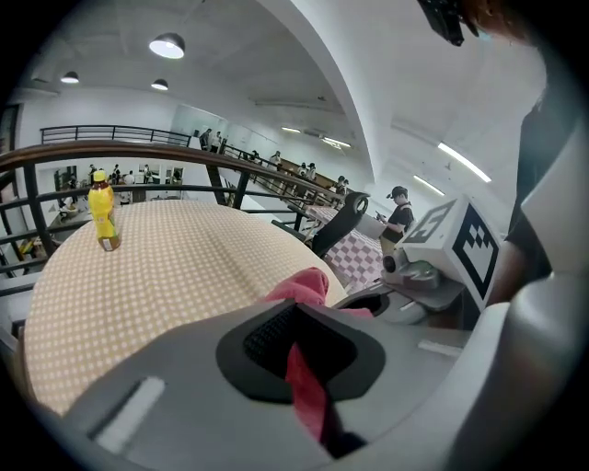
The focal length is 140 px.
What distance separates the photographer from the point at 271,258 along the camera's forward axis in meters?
0.49

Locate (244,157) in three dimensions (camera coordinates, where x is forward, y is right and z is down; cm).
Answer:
(565.7, -220.5, -334.6)

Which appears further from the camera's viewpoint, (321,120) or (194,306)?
(321,120)

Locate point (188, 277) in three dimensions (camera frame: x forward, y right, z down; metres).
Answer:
(0.288, -0.262, 0.116)

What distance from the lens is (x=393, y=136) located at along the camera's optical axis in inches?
135.88

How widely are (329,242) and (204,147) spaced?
24.037ft

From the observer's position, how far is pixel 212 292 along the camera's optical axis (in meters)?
0.28

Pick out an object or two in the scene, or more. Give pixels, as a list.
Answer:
- cloth (300, 287)
- yellow bottle (102, 211)

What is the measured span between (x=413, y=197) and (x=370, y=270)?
6.01m

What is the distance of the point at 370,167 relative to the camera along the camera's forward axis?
391.7 cm

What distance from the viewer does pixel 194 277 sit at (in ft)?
0.97

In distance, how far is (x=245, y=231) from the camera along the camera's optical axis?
1.876 feet

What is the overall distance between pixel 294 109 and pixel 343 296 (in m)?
6.87

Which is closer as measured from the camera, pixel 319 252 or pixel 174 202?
pixel 174 202

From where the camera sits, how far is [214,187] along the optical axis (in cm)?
88.6

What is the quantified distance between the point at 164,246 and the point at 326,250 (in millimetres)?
941

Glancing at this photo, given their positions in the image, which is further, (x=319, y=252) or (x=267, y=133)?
(x=267, y=133)

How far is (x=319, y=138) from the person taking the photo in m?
5.86
